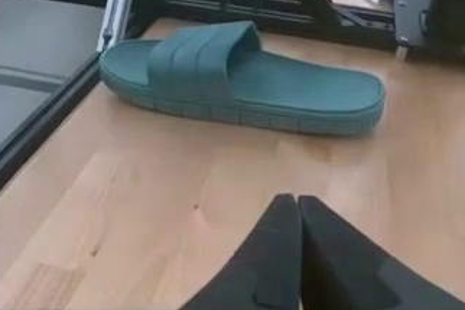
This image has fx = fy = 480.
real length of the teal slide? Report lengths in millimeters. Roughly is fine. Digits only.
261
Width across the teal slide, please. Report lengths in millimeters. Roughly is fine. Digits only.
95
